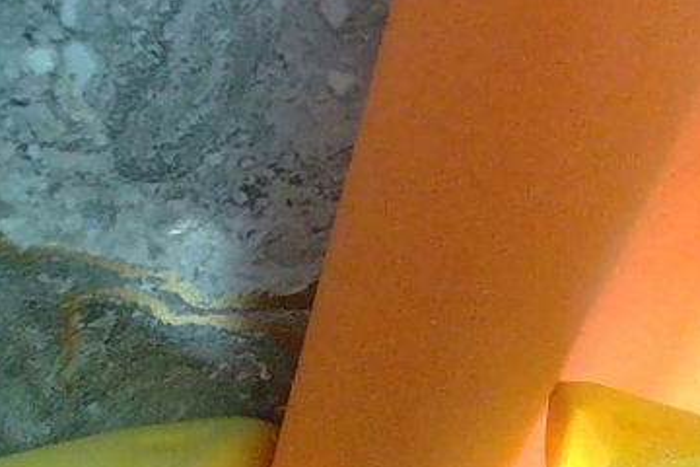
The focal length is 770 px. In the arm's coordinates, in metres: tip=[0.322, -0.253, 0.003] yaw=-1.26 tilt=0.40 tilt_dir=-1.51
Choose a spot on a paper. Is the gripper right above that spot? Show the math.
Paper: pixel (621, 61)
Where the gripper would land: (387, 426)
Error right in the image ≈ 0.021 m
Error up in the image ≈ 0.048 m
Image right, in the arm's axes = (cos(yaw), sin(yaw)) = (cos(-1.26), sin(-1.26)) = (0.306, -0.952)
Image up, in the arm's axes = (-sin(yaw), cos(yaw)) = (0.952, 0.306)
Move = error right × image right + error up × image up = 0.021 × (0.306, -0.952) + 0.048 × (0.952, 0.306) = (0.052, -0.005) m
Target = tip + move = (0.322, -0.253) + (0.052, -0.005) = (0.374, -0.258) m
Distance to move = √(0.052² + (-0.005)²) = 0.052 m
Lined up (within 0.02 m)? 0.052 ≥ 0.02, so no
